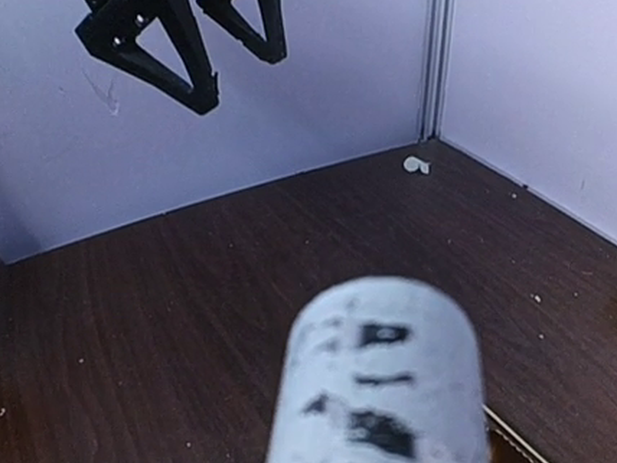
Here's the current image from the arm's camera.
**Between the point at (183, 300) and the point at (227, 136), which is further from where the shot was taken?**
The point at (227, 136).

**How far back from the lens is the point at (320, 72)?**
About 691 mm.

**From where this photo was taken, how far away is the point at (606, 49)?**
About 497 mm.

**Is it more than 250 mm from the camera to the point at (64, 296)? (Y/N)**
Y.

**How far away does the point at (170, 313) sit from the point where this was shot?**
About 461 mm.

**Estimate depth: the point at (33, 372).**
About 397 mm.

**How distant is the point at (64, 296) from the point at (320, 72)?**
About 459 mm.

